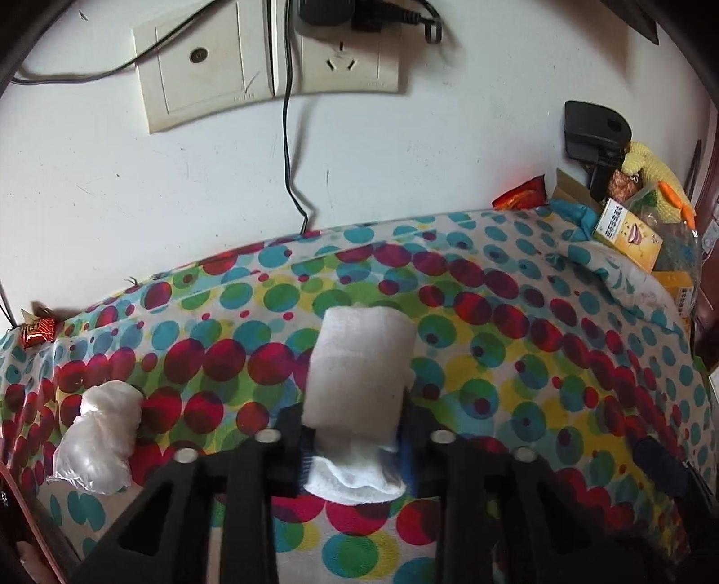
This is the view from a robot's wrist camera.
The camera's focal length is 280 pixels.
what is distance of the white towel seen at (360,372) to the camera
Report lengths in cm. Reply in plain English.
The depth of the white towel seen at (360,372) is 9.6 cm.
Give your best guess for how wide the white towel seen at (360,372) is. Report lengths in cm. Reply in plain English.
To grasp the white towel seen at (360,372), the gripper must open about 3.4 cm.
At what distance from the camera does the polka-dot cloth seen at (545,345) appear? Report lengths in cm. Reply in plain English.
The camera sees the polka-dot cloth seen at (545,345) at a depth of 15.3 cm.
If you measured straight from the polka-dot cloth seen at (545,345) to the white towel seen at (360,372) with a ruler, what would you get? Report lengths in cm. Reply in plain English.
As the crow flies, the polka-dot cloth seen at (545,345) to the white towel seen at (360,372) is 13.9 cm.
